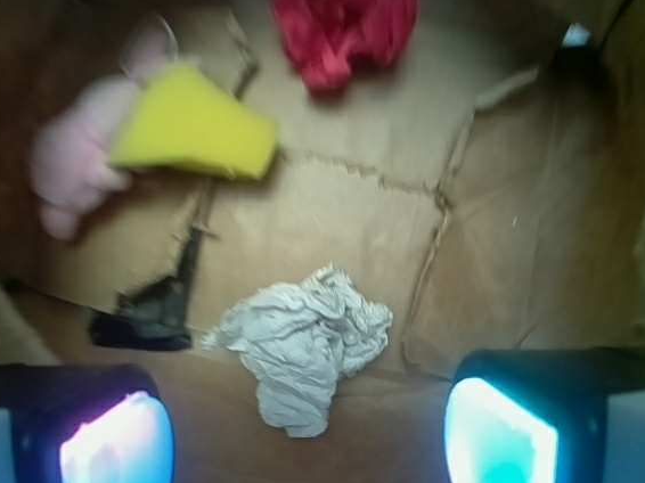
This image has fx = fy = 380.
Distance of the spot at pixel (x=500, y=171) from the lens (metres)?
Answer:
~0.171 m.
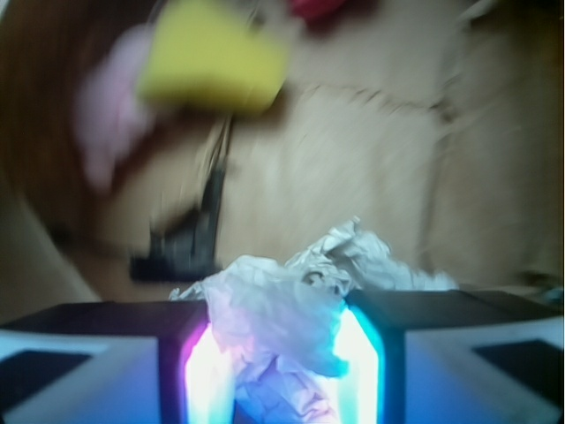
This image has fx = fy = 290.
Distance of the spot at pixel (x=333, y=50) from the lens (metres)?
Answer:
~0.143 m.
